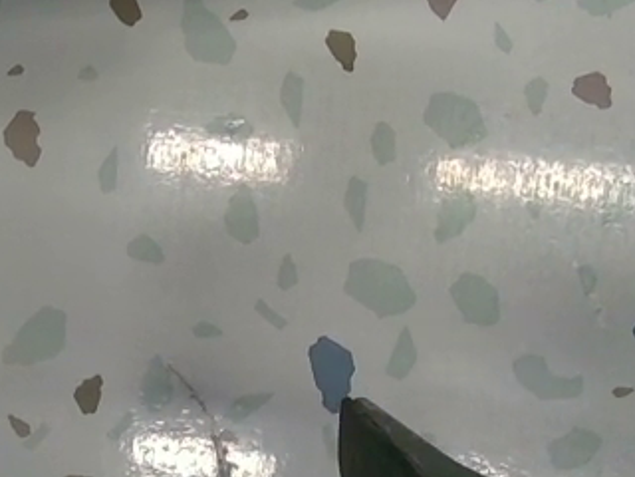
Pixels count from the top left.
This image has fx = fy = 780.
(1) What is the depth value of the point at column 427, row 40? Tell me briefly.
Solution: Roughly 22.4 centimeters from the viewpoint.
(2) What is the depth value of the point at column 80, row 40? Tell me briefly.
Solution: Roughly 22.9 centimeters from the viewpoint.
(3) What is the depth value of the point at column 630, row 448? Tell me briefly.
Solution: Roughly 22.1 centimeters from the viewpoint.
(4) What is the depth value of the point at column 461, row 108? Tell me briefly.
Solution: Roughly 22.4 centimeters from the viewpoint.
